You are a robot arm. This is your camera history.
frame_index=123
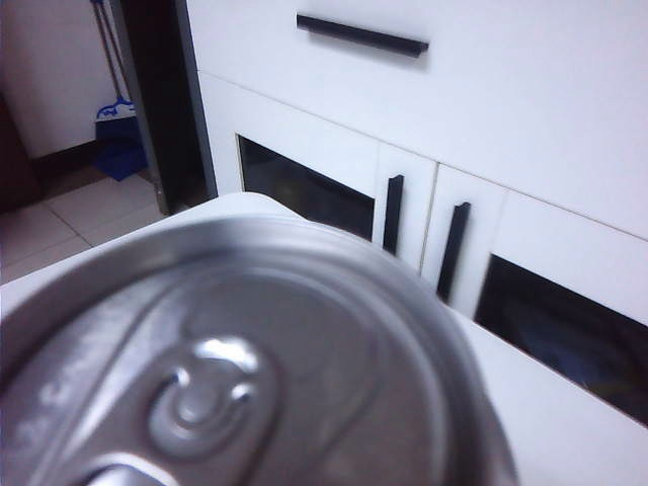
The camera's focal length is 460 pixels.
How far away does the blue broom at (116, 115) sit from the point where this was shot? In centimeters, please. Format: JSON {"estimate_cm": 226.9}
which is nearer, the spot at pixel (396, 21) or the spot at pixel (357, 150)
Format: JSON {"estimate": "spot at pixel (396, 21)"}
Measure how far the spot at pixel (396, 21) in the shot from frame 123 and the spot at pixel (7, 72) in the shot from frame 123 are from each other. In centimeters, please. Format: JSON {"estimate_cm": 206.2}
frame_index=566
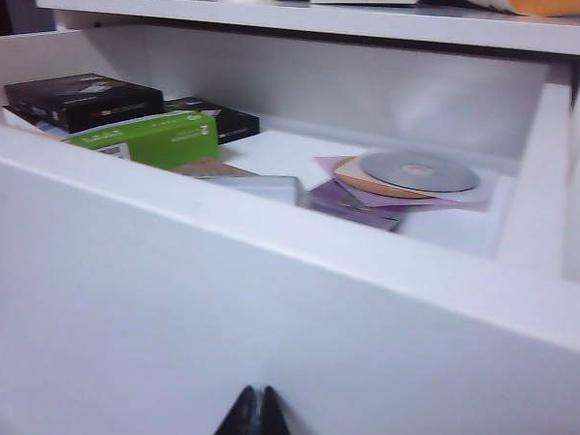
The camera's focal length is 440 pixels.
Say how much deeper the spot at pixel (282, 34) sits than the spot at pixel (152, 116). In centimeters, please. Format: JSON {"estimate_cm": 7.0}
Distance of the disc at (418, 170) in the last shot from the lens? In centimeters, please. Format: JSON {"estimate_cm": 43.0}
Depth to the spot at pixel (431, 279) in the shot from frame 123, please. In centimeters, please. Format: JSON {"estimate_cm": 50.9}
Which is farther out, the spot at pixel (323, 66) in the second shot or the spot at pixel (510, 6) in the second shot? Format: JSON {"estimate": "spot at pixel (323, 66) in the second shot"}
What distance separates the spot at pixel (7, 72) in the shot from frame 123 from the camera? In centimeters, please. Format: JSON {"estimate_cm": 186.4}
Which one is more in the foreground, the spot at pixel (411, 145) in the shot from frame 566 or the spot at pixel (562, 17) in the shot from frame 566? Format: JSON {"estimate": "spot at pixel (562, 17) in the shot from frame 566"}
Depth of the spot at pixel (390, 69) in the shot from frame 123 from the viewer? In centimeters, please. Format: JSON {"estimate_cm": 42.6}
